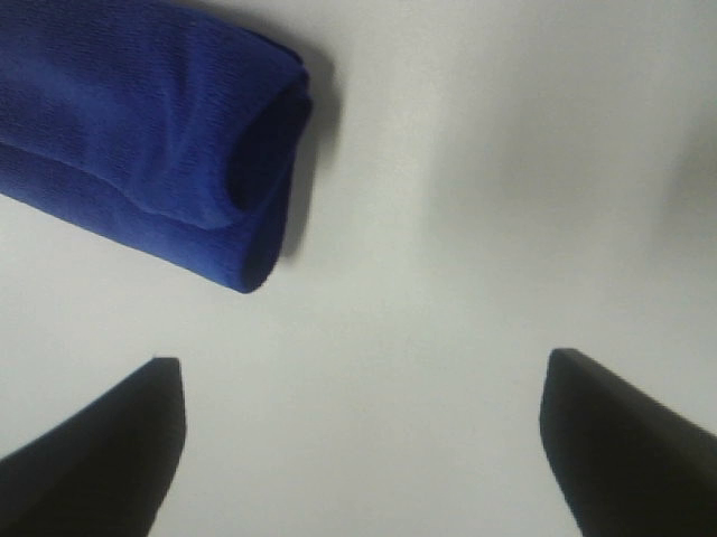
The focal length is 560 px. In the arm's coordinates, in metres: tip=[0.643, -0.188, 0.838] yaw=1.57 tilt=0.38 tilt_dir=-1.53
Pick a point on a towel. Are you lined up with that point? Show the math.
Towel: at (152, 116)
Going straight down, the gripper lands at: (442, 259)
Gap right in the image ≈ -0.088 m
Gap up in the image ≈ 0.045 m
Image right, in the arm's axes = (cos(yaw), sin(yaw)) = (cos(1.57), sin(1.57)) = (0.001, 1.000)
Image up, in the arm's axes = (-sin(yaw), cos(yaw)) = (-1.000, 0.001)
Move = gap right · image right + gap up · image up = -0.088 · (0.001, 1.000) + 0.045 · (-1.000, 0.001) = (-0.045, -0.088) m
Goal = tip + move = (0.643, -0.188) + (-0.045, -0.088) = (0.598, -0.276) m
Distance to move = √((-0.045)² + (-0.088)²) = 0.099 m
Lined up (within 0.02 m)? 0.099 ≥ 0.02, so no
